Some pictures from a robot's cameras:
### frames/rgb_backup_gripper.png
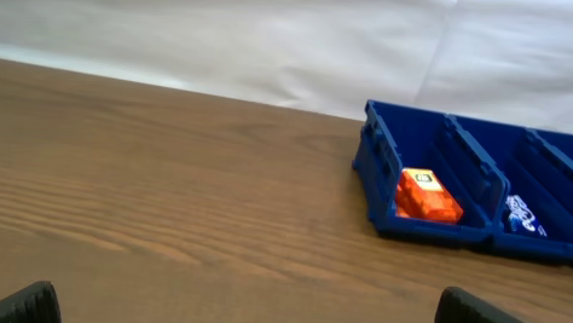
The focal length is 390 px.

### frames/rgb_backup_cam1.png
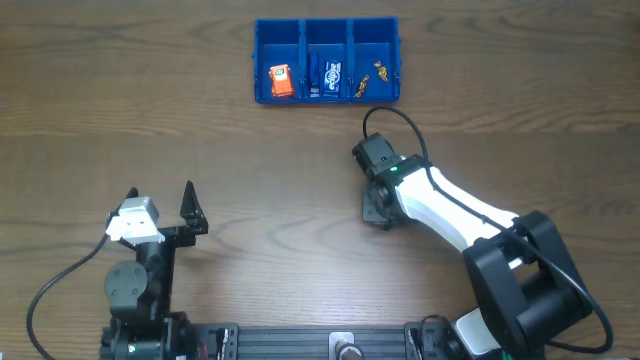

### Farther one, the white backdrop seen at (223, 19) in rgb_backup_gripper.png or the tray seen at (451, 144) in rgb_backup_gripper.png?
white backdrop

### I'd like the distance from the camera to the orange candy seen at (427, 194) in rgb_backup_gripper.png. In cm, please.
39.4

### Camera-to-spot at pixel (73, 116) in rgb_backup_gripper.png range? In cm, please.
47.4

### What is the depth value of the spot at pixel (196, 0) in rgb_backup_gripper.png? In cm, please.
54.2

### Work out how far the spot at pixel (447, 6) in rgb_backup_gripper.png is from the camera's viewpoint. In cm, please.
54.3

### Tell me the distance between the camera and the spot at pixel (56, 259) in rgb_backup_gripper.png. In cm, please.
28.6

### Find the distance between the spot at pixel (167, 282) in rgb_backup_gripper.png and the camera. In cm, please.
29.3

